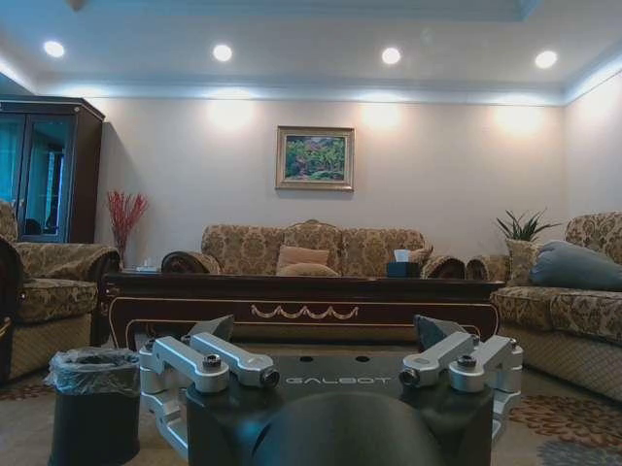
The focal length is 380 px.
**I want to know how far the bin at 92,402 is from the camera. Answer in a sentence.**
The depth at the bin at 92,402 is 1.03 m.

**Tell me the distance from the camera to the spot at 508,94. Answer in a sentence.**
The spot at 508,94 lies at roughly 4.04 m from the camera.

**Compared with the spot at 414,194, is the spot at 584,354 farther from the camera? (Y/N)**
N

